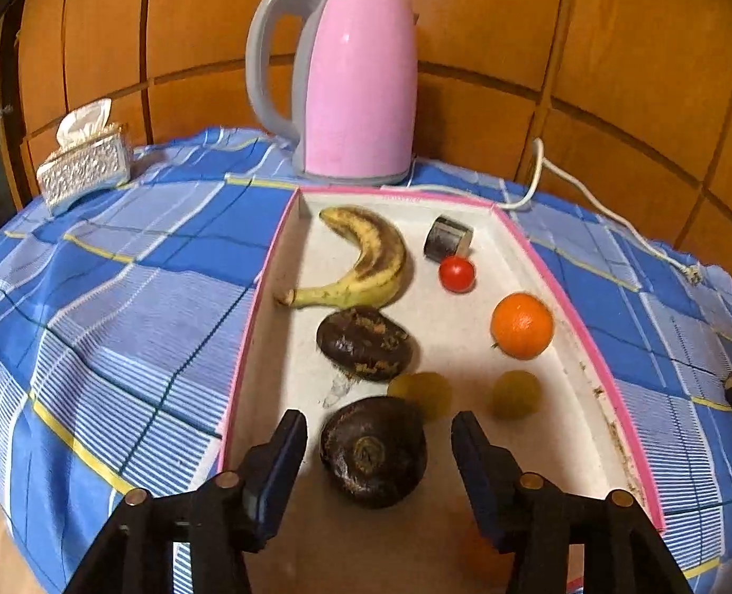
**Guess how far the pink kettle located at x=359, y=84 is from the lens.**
275 millimeters

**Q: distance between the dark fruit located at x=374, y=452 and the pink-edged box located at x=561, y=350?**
145 millimeters

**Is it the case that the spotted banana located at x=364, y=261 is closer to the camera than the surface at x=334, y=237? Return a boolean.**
true

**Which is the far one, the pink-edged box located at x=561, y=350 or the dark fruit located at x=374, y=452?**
the pink-edged box

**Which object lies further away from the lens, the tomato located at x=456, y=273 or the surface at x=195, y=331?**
the tomato located at x=456, y=273

